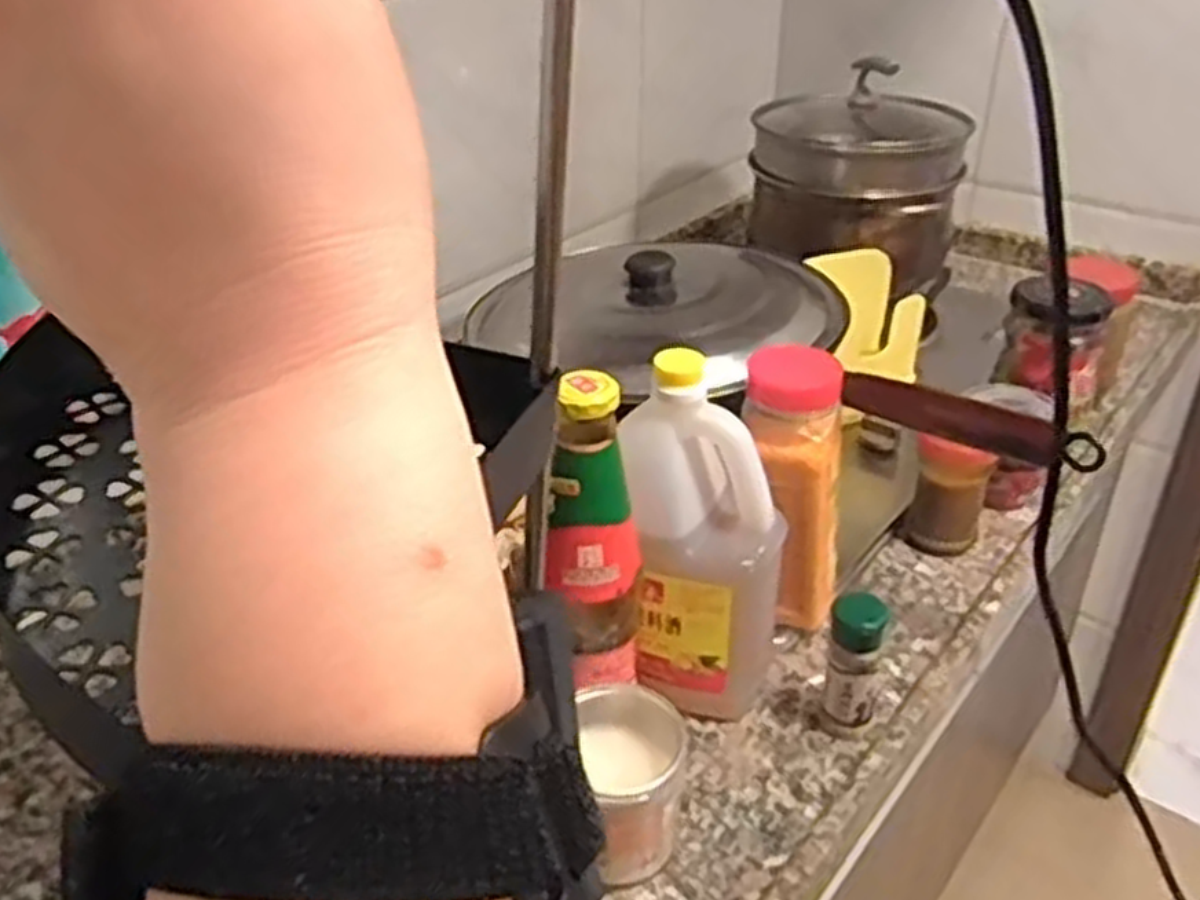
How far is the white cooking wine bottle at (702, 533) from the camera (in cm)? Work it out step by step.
Endpoints: (688, 347), (719, 721)
Physical span: about 24.5 cm
Span in pixels = sqrt((719 - 688)^2 + (721 - 347)^2) = 375 px
Focal length: about 1040 px
Depth = focal length * physical span / span in pixels = 1040 * 24.5 / 375 = 67.9 cm
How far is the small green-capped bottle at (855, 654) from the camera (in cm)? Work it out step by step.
Endpoints: (864, 591), (843, 736)
Physical span: about 9.6 cm
Span in pixels = sqrt((864 - 843)^2 + (736 - 591)^2) = 147 px
Depth = focal length * physical span / span in pixels = 1040 * 9.6 / 147 = 67.9 cm
